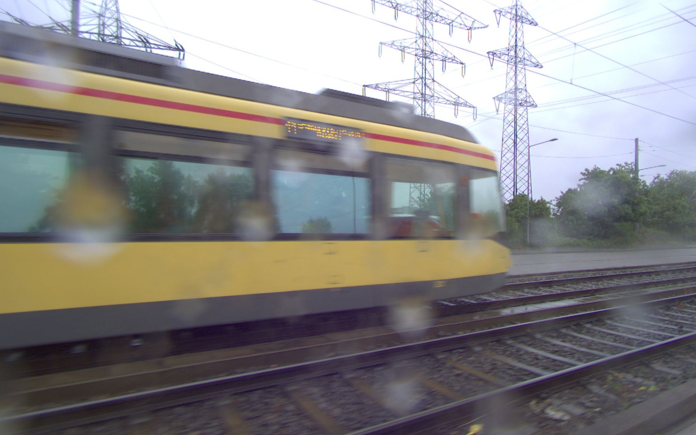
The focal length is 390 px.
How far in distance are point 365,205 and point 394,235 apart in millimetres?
619

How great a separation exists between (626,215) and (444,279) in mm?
42204

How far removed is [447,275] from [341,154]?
2.71 meters

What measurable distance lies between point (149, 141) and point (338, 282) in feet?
12.5

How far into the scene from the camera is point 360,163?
5778 mm

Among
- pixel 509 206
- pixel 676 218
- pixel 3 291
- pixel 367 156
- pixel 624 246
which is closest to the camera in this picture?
pixel 3 291

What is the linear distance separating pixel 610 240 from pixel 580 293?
1482 inches

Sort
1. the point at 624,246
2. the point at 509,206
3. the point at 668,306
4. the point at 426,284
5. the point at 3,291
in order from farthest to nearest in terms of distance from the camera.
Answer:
the point at 624,246 → the point at 668,306 → the point at 509,206 → the point at 426,284 → the point at 3,291

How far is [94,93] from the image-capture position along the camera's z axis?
414cm

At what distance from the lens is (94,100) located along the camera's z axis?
4121mm

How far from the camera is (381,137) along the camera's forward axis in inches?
236

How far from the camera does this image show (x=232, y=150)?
23.1ft

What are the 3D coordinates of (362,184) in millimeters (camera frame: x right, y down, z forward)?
(212, -460, 5723)

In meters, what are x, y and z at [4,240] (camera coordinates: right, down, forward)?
(-3.23, 0.20, 3.69)

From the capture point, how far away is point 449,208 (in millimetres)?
6640

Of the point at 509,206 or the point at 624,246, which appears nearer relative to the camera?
the point at 509,206

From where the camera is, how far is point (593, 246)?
33023mm

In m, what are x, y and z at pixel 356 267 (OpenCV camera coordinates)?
(0.13, 0.69, 5.65)

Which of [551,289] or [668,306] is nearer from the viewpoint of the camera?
[668,306]

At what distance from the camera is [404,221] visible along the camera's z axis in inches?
241

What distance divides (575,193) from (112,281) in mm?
43859

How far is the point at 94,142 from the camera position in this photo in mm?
4065

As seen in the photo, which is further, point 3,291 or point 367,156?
point 367,156
